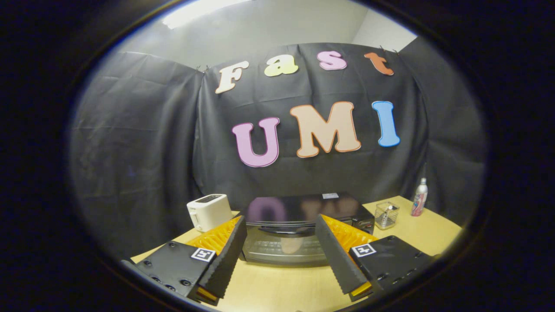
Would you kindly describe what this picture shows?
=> A fisheye view shows two gripper fingers in front of a table holding a dark appliance and a few other items, with colourful letters on a black curtain behind.
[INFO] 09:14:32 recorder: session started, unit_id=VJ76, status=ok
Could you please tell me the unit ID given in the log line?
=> The unit ID is VJ76.
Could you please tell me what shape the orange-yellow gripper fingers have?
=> They are roughly triangular, tapering to a point.
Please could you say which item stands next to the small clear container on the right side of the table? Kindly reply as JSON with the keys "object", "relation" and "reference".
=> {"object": "pink bottle", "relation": "next to", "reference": "small clear container"}
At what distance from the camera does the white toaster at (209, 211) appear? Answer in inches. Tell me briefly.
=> The camera is 20.8 inches from the white toaster at (209, 211).
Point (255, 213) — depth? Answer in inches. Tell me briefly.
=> 13.9 inches from the camera.
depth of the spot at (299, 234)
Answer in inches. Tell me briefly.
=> About 9.9 inches from the camera.
